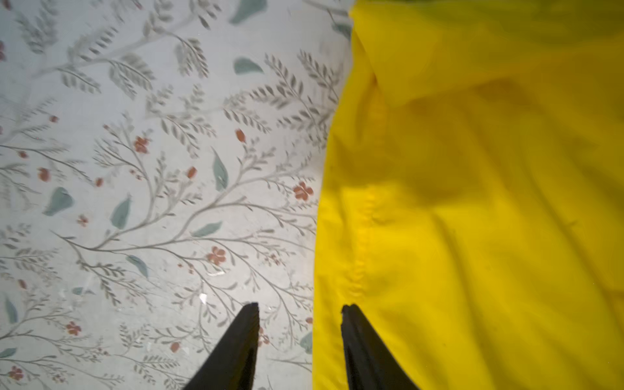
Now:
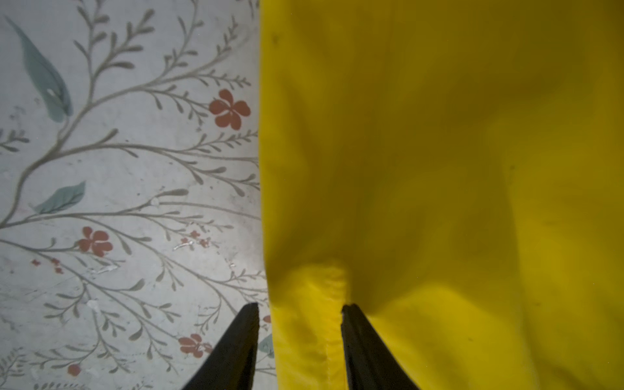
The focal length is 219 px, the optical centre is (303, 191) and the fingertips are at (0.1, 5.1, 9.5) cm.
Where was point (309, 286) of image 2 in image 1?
[338, 295]
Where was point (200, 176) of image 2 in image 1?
[282, 223]
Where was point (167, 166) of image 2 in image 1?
[266, 216]
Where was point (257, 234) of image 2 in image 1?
[309, 259]
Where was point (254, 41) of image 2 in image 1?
[319, 162]
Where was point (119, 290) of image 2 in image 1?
[220, 288]
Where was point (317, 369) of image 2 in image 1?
[340, 357]
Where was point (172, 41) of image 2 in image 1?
[281, 160]
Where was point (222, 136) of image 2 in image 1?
[297, 203]
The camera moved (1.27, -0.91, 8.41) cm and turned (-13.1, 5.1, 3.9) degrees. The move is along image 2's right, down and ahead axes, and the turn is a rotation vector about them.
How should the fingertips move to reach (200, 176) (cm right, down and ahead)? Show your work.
Same point in image 1: (282, 223)
Lens distortion: small
Corrected for the turn = (282, 223) rotated by (13.1, -5.1, -3.9) degrees = (263, 175)
Disparity in x = 263 - 200 = 63 px
Pixels from centre = 263 - 303 = -40 px
Depth = (focal length * move right - pixels from centre * move ahead) / disparity = (219 * 1.27 - (-40) * 8.41) / 63 = (278.13 - (-336.4)) / 63 = 614.53 / 63 = 9.8 cm
Right of the camera = (x - centre x) * depth / focal length = (200 - 303) * 9.8 / 219 = -4.6 cm
Down from the camera = (y - centre y) * depth / focal length = (176 - 191) * 9.8 / 219 = -0.7 cm
From the fingertips = (right, down, depth) - fingertips = (-4.6, -0.7, 9.8) - (0.1, 5.1, 9.5) = (-4.7, -5.8, 0.3) cm
Between the fingers? no
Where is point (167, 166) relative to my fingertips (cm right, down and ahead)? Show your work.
Same point in image 1: (266, 216)
Lens distortion: small
Corrected for the turn = (266, 216) rotated by (13.1, -5.1, -3.9) degrees = (246, 169)
Disparity in x = 246 - 167 = 79 px
Pixels from centre = 246 - 303 = -57 px
Depth = (focal length * move right - pixels from centre * move ahead) / disparity = (219 * 1.27 - (-57) * 8.41) / 79 = (278.13 - (-479.37)) / 79 = 757.5 / 79 = 9.6 cm
Right of the camera = (x - centre x) * depth / focal length = (167 - 303) * 9.6 / 219 = -6.0 cm
Down from the camera = (y - centre y) * depth / focal length = (166 - 191) * 9.6 / 219 = -1.1 cm
From the fingertips = (right, down, depth) - fingertips = (-6.0, -1.1, 9.6) - (0.1, 5.1, 9.5) = (-6.1, -6.2, 0.1) cm
Between the fingers? no
